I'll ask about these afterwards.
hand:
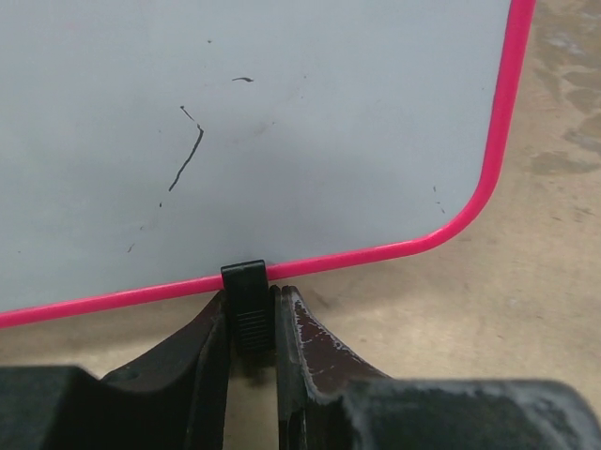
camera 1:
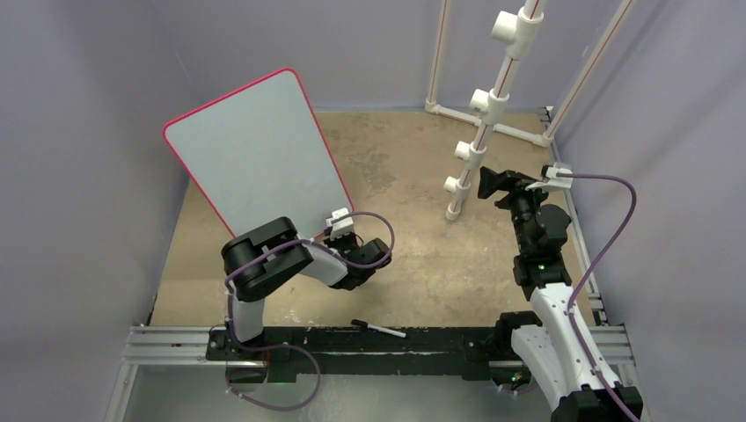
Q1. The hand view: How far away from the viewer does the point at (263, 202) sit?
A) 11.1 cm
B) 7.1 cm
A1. A

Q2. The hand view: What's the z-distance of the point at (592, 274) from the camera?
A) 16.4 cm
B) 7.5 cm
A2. A

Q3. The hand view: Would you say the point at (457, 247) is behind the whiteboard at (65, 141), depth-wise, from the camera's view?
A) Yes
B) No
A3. A

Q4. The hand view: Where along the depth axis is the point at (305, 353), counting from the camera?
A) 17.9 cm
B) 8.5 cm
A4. B

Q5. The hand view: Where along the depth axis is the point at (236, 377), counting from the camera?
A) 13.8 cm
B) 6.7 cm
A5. A

